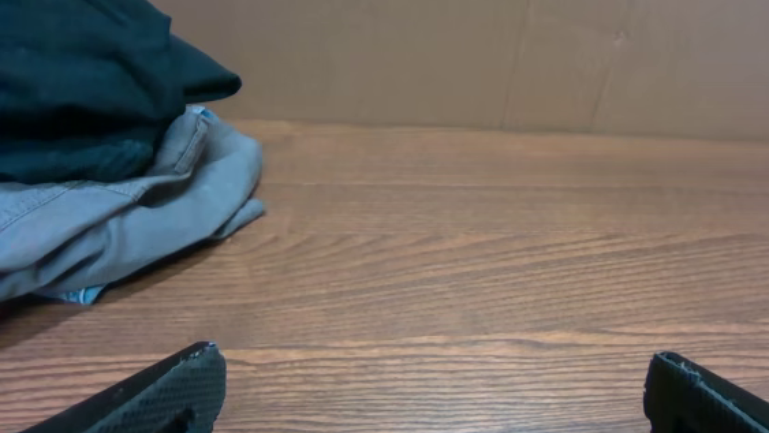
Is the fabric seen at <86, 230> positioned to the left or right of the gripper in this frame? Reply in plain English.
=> In the photo, the fabric seen at <86, 230> is found to the left of the gripper.
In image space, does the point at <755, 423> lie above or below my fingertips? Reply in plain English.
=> The point at <755, 423> appears below the fingertips in the photo.
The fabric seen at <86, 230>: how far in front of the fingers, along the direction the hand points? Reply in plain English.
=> Projected onto the approach axis, the distance from the fingertips to the fabric seen at <86, 230> comes to 170 mm.
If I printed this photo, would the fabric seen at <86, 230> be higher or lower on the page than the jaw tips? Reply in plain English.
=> In the photo, the fabric seen at <86, 230> appears higher than the jaw tips.
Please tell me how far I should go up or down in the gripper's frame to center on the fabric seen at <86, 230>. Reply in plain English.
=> The gripper's vertical error to the fabric seen at <86, 230>, expressed in its own frame, is 59 mm down.
